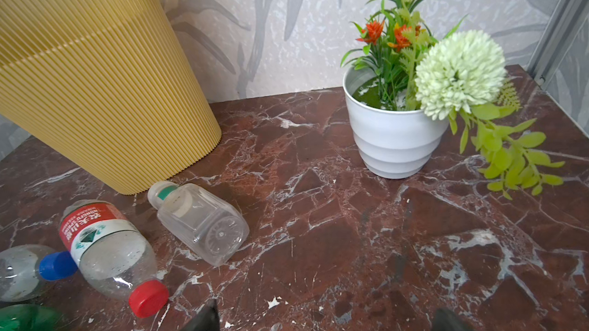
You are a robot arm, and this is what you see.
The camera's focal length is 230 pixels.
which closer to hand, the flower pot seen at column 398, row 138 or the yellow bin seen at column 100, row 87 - The flower pot.
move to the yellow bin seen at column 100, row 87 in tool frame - Left 0.258 m, up 0.060 m, forward 0.235 m.
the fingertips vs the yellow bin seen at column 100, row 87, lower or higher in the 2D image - Lower.
